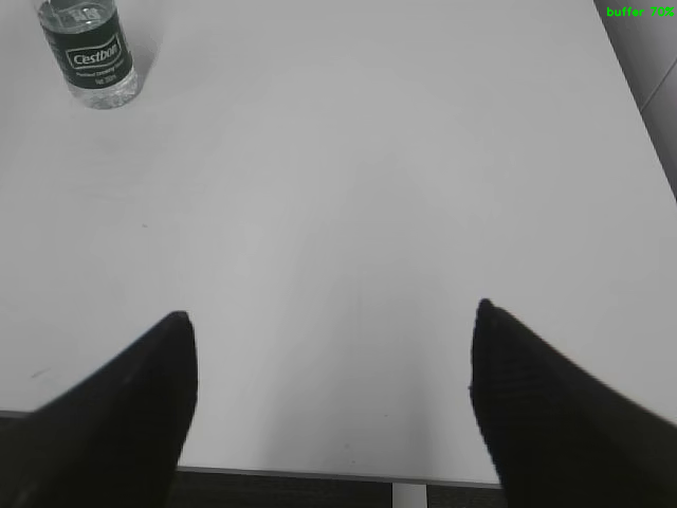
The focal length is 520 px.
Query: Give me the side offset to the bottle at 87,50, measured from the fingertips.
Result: Left by 18.4 cm
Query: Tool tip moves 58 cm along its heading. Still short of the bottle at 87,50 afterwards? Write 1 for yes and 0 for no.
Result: 0
